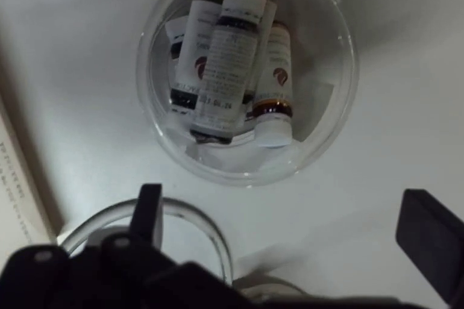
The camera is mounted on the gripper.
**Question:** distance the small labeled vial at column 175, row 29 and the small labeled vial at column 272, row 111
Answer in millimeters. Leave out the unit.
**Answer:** 79

